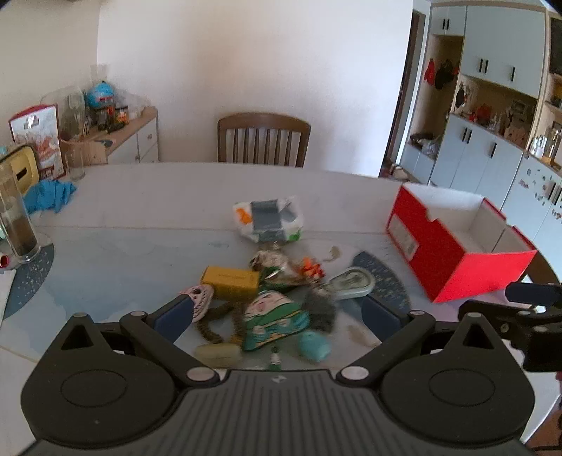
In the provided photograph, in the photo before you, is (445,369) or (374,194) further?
(374,194)

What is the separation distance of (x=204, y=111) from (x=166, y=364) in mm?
1323

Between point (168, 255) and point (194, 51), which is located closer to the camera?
point (168, 255)

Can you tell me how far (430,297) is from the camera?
365mm

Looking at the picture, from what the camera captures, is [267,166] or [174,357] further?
[267,166]

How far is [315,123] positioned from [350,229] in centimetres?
97.3

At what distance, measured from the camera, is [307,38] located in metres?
1.001

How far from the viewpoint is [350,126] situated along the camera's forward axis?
1.315 metres

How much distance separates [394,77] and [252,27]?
2.589ft

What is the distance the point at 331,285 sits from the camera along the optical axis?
1.174ft

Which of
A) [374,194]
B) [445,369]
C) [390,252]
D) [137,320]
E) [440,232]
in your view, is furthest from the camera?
[374,194]

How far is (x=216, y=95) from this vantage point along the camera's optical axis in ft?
3.711

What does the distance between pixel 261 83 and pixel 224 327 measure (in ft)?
3.871

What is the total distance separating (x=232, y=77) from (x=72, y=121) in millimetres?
754

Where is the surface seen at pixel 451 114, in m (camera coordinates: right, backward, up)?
(1.740, -2.024, 1.207)

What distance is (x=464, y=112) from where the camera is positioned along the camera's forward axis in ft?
6.539

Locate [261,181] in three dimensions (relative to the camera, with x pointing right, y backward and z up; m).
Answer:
(-0.040, -0.622, 0.126)

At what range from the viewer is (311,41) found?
39.87 inches

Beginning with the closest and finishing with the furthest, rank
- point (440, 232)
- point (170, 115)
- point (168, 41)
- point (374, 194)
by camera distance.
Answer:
point (440, 232) → point (374, 194) → point (168, 41) → point (170, 115)

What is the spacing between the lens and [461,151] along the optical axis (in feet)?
6.483

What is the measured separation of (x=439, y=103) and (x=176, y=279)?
3439 mm

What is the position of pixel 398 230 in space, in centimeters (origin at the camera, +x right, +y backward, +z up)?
(22.9, -46.9, 0.6)

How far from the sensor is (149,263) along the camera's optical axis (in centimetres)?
36.6
